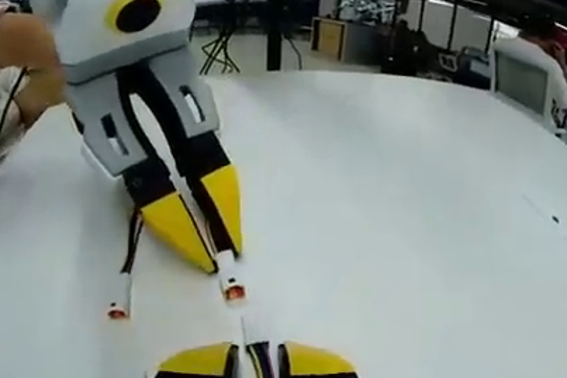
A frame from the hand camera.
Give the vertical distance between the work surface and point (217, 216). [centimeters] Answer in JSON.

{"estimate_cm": 2.6}

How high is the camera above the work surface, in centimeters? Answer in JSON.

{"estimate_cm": 13.3}

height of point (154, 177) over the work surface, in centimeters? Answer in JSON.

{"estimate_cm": 5.1}

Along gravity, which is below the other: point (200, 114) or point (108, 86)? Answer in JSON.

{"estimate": "point (200, 114)"}

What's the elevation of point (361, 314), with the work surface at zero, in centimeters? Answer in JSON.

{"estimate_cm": 0.0}

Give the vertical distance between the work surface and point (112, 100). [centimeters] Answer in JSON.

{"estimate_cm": 8.7}

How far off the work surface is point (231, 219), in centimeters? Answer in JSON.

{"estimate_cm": 2.4}

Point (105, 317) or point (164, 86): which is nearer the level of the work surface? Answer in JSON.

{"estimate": "point (105, 317)"}

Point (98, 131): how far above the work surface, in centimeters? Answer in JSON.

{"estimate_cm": 7.4}

